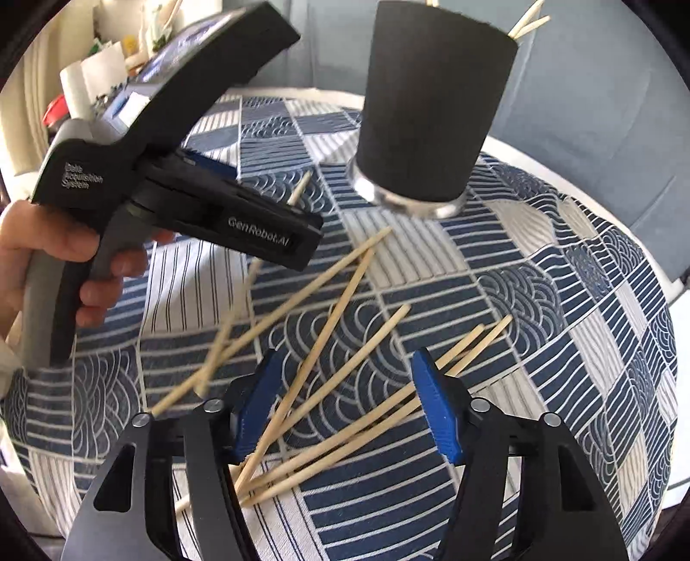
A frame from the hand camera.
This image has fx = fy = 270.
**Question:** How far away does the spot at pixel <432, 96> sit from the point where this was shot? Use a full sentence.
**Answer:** From the viewpoint of this photo, the spot at pixel <432, 96> is 13.0 cm away.

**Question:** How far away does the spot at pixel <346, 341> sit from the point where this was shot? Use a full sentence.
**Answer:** From the viewpoint of this photo, the spot at pixel <346, 341> is 14.0 cm away.

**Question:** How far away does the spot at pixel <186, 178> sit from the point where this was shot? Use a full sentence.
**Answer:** From the viewpoint of this photo, the spot at pixel <186, 178> is 7.1 cm away.

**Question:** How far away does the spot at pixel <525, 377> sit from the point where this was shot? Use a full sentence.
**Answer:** From the viewpoint of this photo, the spot at pixel <525, 377> is 13.3 cm away.

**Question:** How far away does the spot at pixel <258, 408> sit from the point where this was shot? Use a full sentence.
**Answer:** From the viewpoint of this photo, the spot at pixel <258, 408> is 8.1 cm away.

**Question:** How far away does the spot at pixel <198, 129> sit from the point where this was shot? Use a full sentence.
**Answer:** From the viewpoint of this photo, the spot at pixel <198, 129> is 28.8 cm away.

